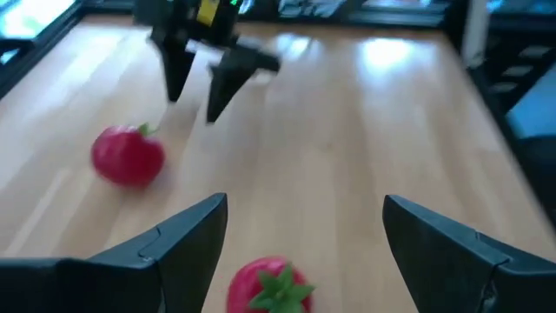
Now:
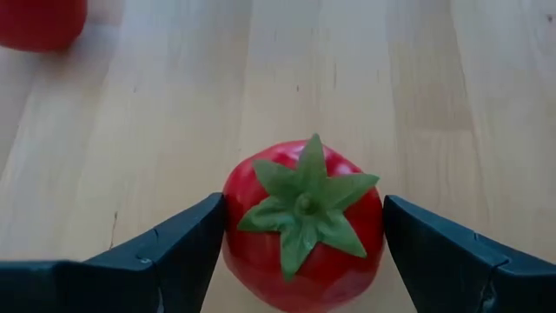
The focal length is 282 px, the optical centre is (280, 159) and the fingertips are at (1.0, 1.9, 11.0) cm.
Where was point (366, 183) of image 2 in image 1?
[309, 290]
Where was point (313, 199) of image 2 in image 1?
[285, 294]
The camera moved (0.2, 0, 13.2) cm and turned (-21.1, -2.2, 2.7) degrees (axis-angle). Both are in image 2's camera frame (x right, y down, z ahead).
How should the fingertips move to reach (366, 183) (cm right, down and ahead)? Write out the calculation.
In image 1: (309, 290)
Lens distortion: small
Corrected for the turn = (309, 290) rotated by (21.1, 2.2, -2.7) degrees = (320, 177)
Shift in x = 320 − 366 = -46 px
Pixels from centre = 320 − 280 = 40 px
Depth = (focal length × move right − pixels from centre × move ahead) ÷ shift = (282 × 0.2 − 40 × 13.2) ÷ (-46) = (56.4 − 528) ÷ (-46) = -471.6 ÷ (-46) = 10.3 cm
Right of the camera = (x − centre x) × depth ÷ focal length = (366 − 280) × 10.3 ÷ 282 = 3.1 cm
Down from the camera = (y − centre y) × depth ÷ focal length = (183 − 159) × 10.3 ÷ 282 = 0.9 cm
From the fingertips = (right, down, depth) − fingertips = (3.1, 0.9, 10.3) − (1.0, 1.9, 11.0) = (2.1, -1.0, -0.7) cm
Would the fingertips close on that exact spot? maybe
